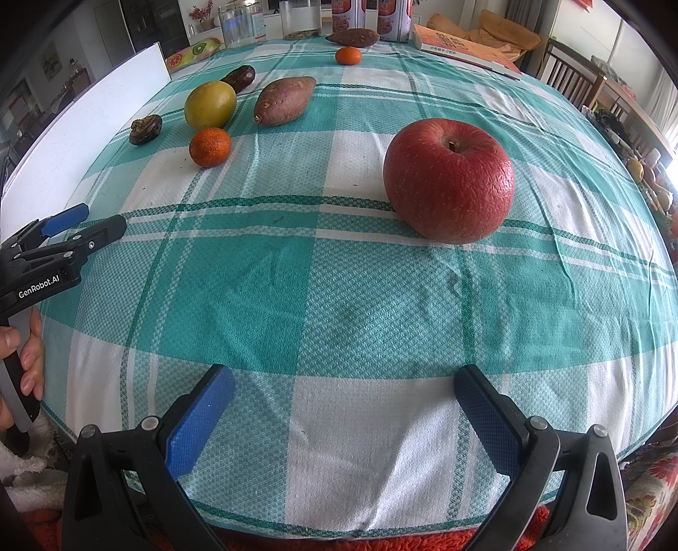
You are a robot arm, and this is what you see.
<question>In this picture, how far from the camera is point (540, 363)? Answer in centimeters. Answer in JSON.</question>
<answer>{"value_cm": 10.5}</answer>
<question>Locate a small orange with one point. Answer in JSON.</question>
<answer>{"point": [210, 146]}</answer>
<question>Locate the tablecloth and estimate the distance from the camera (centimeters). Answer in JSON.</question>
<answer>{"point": [339, 297], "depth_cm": 12.1}</answer>
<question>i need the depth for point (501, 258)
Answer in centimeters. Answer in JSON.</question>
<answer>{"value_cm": 12.9}</answer>
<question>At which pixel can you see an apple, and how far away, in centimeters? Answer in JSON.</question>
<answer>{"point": [449, 180], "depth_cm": 9.2}</answer>
